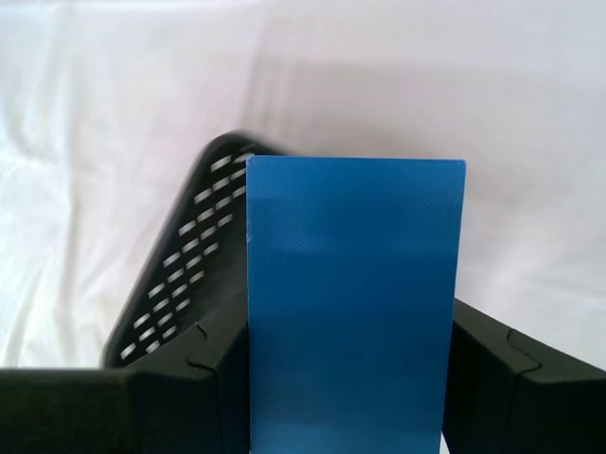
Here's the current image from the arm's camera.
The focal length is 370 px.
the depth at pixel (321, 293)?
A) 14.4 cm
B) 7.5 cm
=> B
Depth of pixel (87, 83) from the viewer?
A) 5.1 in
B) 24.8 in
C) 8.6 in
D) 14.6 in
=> D
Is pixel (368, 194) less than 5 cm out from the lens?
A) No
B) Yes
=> A
